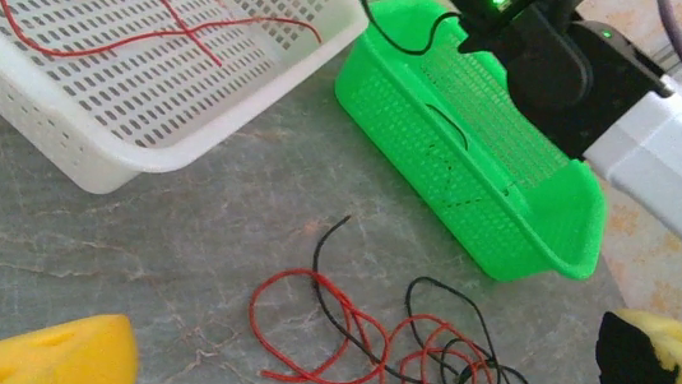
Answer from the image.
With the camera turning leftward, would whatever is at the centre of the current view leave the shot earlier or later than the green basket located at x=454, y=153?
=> later
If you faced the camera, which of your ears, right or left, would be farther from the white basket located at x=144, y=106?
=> left
